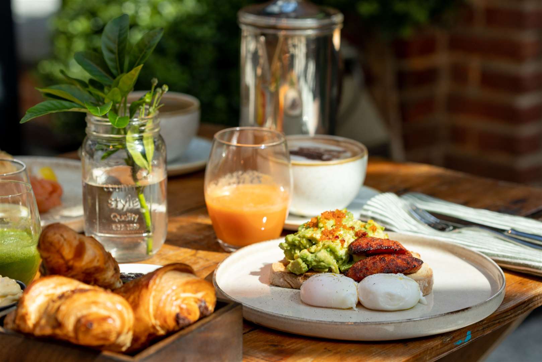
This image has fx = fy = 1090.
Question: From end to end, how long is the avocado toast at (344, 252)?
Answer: 0.140 m

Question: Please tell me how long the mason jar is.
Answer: 0.130 m

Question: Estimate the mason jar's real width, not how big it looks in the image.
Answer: 0.082 m

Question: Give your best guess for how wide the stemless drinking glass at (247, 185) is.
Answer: 0.089 m

